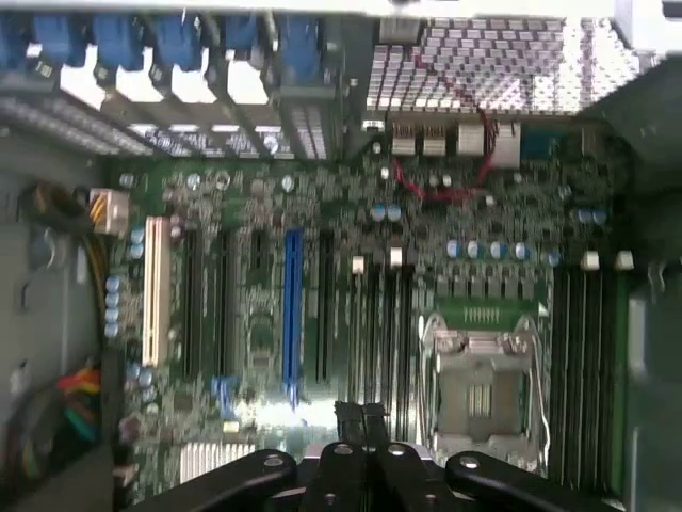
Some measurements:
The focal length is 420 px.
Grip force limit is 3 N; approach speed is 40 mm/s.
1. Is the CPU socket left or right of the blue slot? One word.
Right
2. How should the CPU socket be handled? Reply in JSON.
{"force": "light", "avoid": "touching the contacts", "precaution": "ground against static"}
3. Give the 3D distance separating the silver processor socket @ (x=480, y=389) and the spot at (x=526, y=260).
The estimated distance from the spot at (x=526, y=260) to the silver processor socket @ (x=480, y=389) is 84 mm.
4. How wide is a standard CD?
A standard CD is 12 cm across.
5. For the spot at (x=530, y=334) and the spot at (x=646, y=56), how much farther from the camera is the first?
Along the viewing axis, the spot at (x=530, y=334) lies beyond the spot at (x=646, y=56) by 98 mm.
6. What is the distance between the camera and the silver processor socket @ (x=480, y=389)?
The estimated depth of the silver processor socket @ (x=480, y=389) from the camera is 255 mm.
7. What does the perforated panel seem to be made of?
Thin metal
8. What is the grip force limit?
The grip force limit is 3 N.
